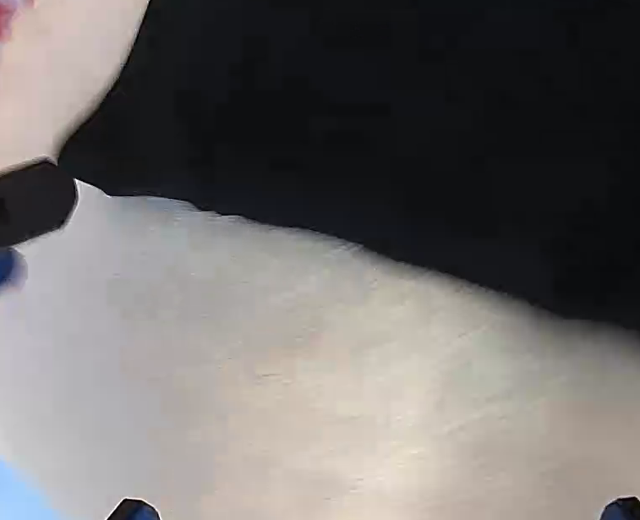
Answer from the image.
Tell me if pixel 459,112 is beyond 8 inches from the camera. (yes/no)

No

I need to know which of pixel 112,309 and pixel 601,183 is farther from the camera.

I think pixel 112,309.

State how much farther from the camera pixel 263,513 is than pixel 528,231.

by 2.3 inches

Pixel 459,112 and pixel 601,183: distance?

I'd say 1.9 inches.

Give me the range from the camera to pixel 412,191.

Depth: 6.1 inches.

What's the depth to pixel 621,334?

4.9 inches from the camera.

how far pixel 263,513 from pixel 112,309

Best guess: 5.0 inches.

